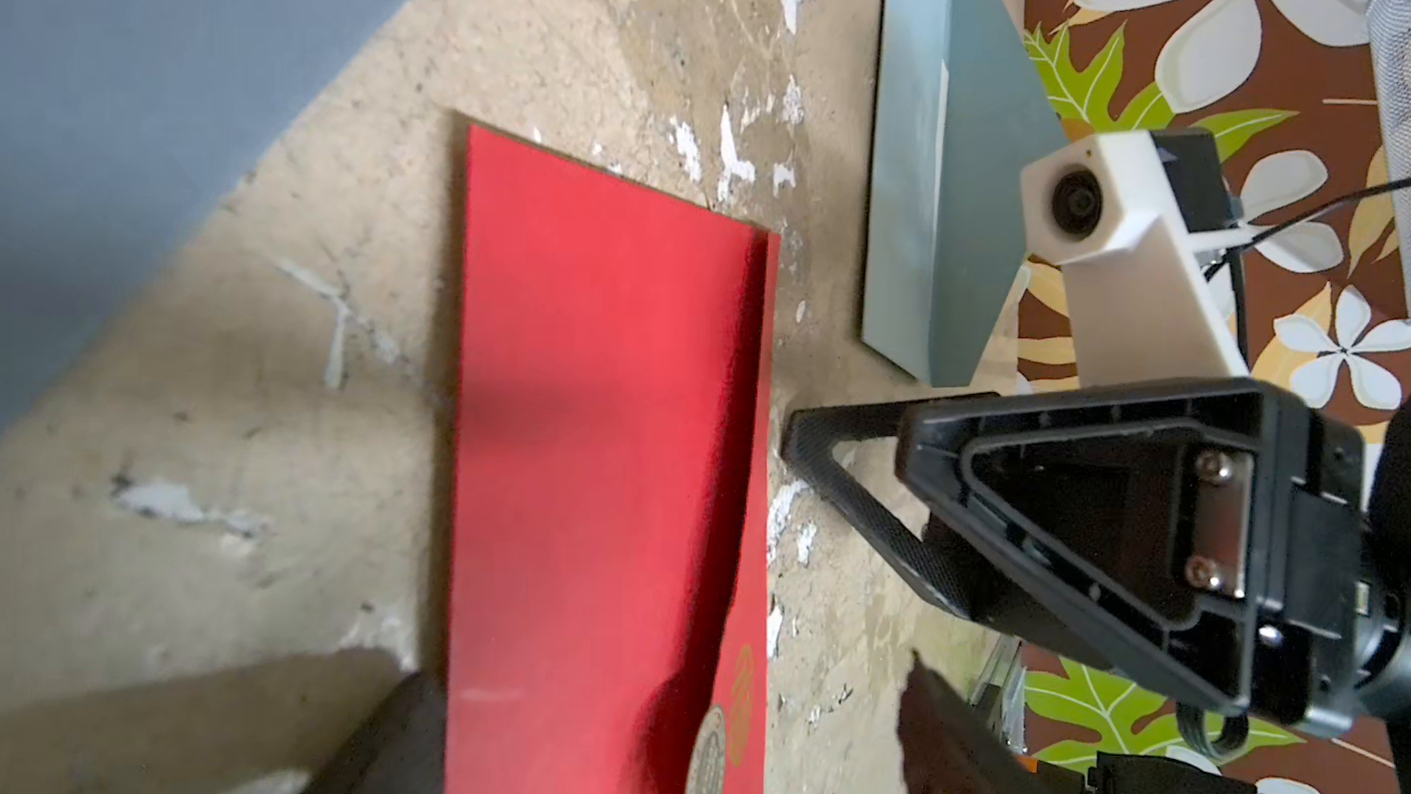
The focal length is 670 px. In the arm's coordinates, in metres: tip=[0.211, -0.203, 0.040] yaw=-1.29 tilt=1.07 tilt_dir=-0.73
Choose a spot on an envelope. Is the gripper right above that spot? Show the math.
Envelope: at (610, 467)
Where the gripper would land: (530, 658)
Offset right in the image ≈ 0.021 m
Offset up in the image ≈ 0.027 m
Image right, in the arm's axes = (cos(yaw), sin(yaw)) = (cos(-1.29), sin(-1.29)) = (0.277, -0.961)
Image up, in the arm's axes = (-sin(yaw), cos(yaw)) = (0.961, 0.277)
Move = offset right × image right + offset up × image up = 0.021 × (0.277, -0.961) + 0.027 × (0.961, 0.277) = (0.032, -0.013) m
Goal = tip + move = (0.211, -0.203) + (0.032, -0.013) = (0.243, -0.216) m
Length of the move = √(0.032² + (-0.013)²) = 0.035 m
Lined up (within 0.02 m)? 0.035 ≥ 0.02, so no
